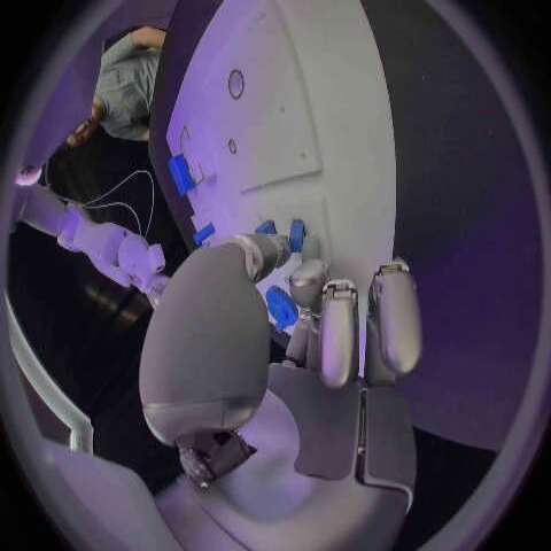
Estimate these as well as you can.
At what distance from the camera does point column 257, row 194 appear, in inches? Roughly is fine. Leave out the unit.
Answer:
6
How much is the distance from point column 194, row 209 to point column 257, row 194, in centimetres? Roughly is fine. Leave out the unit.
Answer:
23
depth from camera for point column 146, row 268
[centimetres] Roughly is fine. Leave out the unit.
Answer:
27
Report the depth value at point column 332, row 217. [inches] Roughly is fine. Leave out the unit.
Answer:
5
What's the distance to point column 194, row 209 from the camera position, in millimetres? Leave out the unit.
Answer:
306
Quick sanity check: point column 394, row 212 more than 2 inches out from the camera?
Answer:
Yes
